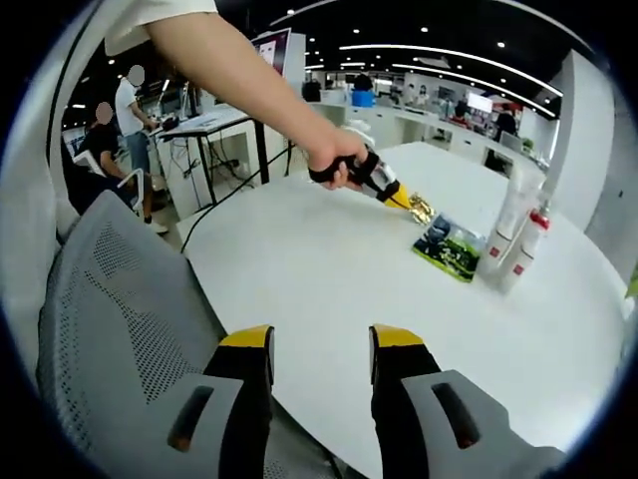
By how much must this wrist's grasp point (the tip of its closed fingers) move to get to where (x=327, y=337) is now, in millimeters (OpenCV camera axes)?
(-4, 56, 85)

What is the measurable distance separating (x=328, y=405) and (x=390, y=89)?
6.02 m

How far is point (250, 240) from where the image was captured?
336mm

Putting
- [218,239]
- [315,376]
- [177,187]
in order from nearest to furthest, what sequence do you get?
[315,376]
[218,239]
[177,187]

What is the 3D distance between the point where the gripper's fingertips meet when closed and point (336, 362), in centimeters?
9.7

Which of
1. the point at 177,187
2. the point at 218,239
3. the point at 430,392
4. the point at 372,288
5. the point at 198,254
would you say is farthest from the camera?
the point at 177,187

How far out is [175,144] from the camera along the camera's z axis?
4.102ft

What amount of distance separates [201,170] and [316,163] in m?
1.60

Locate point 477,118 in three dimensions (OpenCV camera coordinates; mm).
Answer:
(3255, -2454, 2981)

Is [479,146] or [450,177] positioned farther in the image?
[479,146]

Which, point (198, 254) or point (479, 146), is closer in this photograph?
point (198, 254)

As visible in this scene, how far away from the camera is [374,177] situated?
1.116 feet

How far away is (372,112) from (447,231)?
104.25 inches

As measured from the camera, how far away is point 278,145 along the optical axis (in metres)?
1.99

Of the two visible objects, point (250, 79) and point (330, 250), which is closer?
point (250, 79)

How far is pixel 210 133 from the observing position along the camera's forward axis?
1.147 feet

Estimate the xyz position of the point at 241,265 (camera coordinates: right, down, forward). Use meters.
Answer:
(-0.116, 0.044, 0.292)

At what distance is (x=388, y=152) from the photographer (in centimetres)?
75.1

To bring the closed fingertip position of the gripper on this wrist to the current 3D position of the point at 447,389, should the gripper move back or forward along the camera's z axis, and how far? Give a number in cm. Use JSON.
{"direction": "back", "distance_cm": 8.0}

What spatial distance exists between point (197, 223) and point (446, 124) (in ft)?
10.31

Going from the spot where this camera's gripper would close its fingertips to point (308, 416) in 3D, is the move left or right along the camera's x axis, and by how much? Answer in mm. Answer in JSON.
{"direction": "left", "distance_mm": 23}

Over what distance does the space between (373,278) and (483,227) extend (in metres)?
0.33

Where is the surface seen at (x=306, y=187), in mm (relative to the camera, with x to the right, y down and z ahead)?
(-34, -114, 485)

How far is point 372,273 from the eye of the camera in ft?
0.94

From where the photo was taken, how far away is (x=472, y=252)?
30.7 centimetres

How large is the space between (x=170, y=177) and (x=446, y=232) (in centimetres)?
187.5

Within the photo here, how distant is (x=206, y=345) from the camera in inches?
7.60
